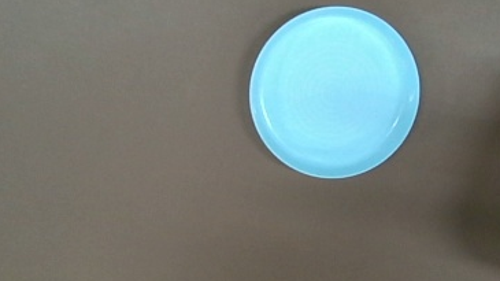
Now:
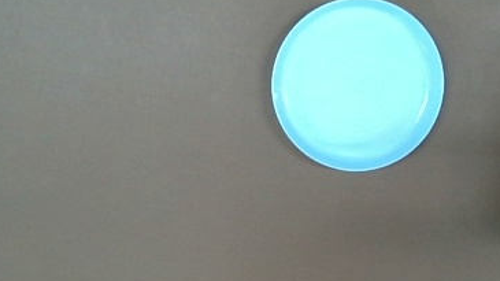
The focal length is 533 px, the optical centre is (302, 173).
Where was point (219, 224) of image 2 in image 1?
[178, 213]
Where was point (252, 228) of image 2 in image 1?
[212, 220]
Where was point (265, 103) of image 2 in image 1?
[240, 98]
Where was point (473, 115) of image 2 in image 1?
[439, 135]
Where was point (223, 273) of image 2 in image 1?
[177, 262]
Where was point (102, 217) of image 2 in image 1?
[55, 194]
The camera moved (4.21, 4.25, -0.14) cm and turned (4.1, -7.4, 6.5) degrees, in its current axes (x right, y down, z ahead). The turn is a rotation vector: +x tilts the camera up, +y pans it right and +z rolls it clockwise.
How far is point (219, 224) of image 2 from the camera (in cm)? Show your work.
Match in image 1: (178, 213)
Lens distortion: small
Without the rotation = (178, 213) rotated by (-4.1, 7.4, -6.5) degrees = (255, 260)
Shift in x = 255 - 219 = 36 px
Pixels from centre = 255 - 302 = -47 px
Depth = (focal length * move right - pixels from centre * move ahead) / shift = (533 * 4.21 - (-47) * (-0.14)) / 36 = (2243.93 - 6.58) / 36 = 2237.35 / 36 = 62.1 cm
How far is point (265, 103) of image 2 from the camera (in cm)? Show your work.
Match in image 1: (240, 98)
Lens distortion: small
Without the rotation = (240, 98) rotated by (-4.1, 7.4, -6.5) degrees = (303, 140)
Shift in x = 303 - 265 = 38 px
Pixels from centre = 303 - 302 = 1 px
Depth = (focal length * move right - pixels from centre * move ahead) / shift = (533 * 4.21 - 1 * (-0.14)) / 38 = (2243.93 - (-0.14)) / 38 = 2244.07 / 38 = 59.1 cm
